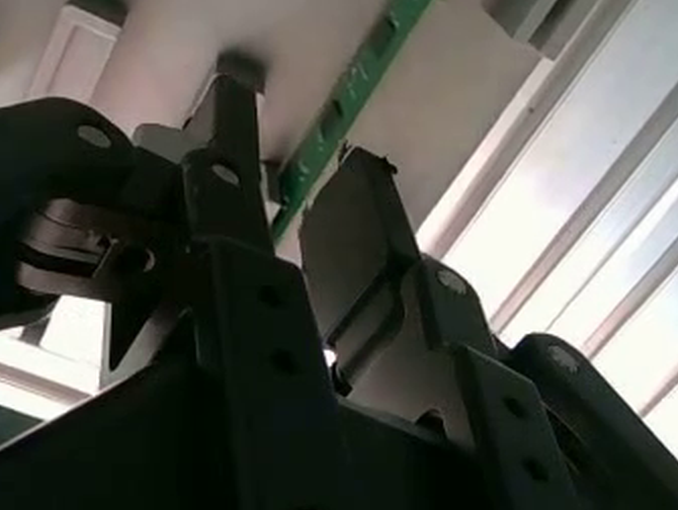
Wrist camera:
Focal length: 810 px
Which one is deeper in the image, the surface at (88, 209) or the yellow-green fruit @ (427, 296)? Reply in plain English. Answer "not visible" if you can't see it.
not visible

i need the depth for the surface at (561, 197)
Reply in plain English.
Roughly 29.0 centimeters.

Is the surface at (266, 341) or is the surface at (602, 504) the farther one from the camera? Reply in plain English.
The surface at (602, 504) sits farther back.

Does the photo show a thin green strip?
Yes.

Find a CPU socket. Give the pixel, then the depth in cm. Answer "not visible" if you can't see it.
not visible

